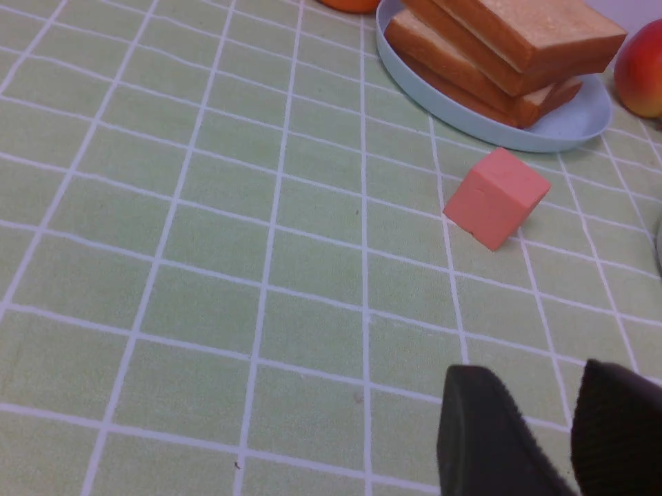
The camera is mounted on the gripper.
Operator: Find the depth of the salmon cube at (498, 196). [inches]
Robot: 13.1 inches
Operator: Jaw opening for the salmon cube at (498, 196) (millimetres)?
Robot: 39 millimetres
